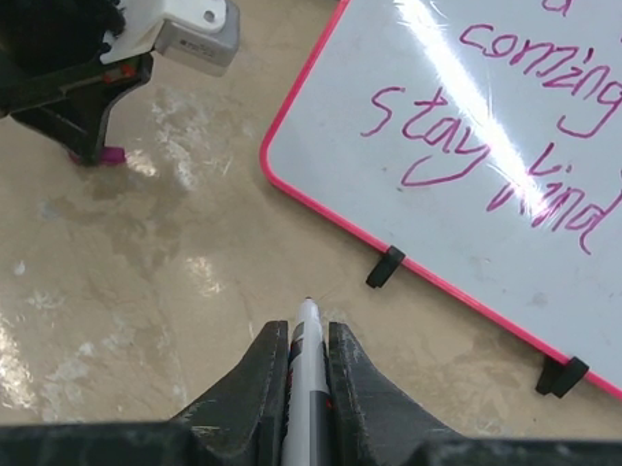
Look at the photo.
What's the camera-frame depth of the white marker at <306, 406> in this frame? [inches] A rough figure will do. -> It's 4 inches away.
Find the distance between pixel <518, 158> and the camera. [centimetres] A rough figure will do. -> It's about 38 centimetres away.
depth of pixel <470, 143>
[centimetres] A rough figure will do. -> Roughly 38 centimetres.
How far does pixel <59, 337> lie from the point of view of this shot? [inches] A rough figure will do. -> Somewhere near 14 inches.
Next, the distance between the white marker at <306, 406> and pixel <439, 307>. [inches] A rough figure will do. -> Around 13 inches, point to point.
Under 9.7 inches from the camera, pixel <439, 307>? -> No.
